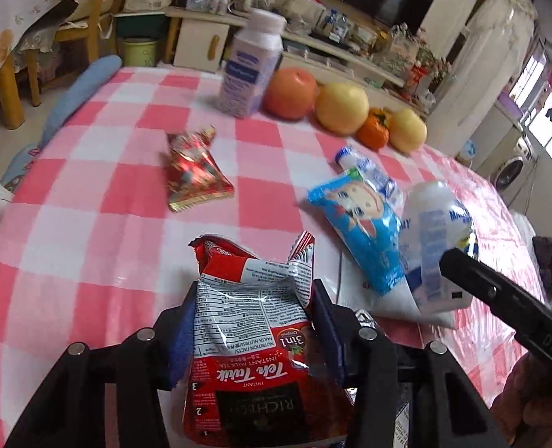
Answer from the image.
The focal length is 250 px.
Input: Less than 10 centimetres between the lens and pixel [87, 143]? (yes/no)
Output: No.
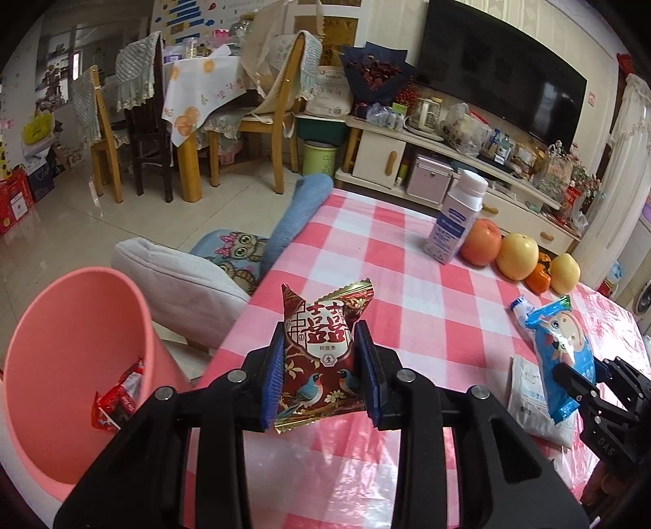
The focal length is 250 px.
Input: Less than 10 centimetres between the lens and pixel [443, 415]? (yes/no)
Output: Yes.
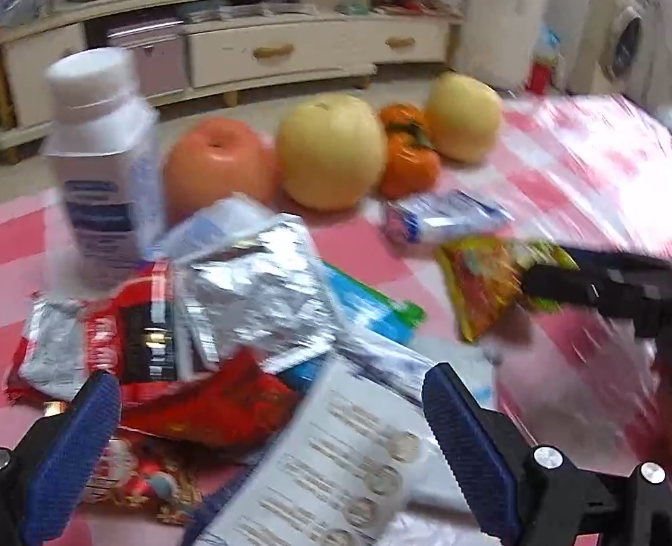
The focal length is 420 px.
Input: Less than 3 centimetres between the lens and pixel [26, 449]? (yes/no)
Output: No.
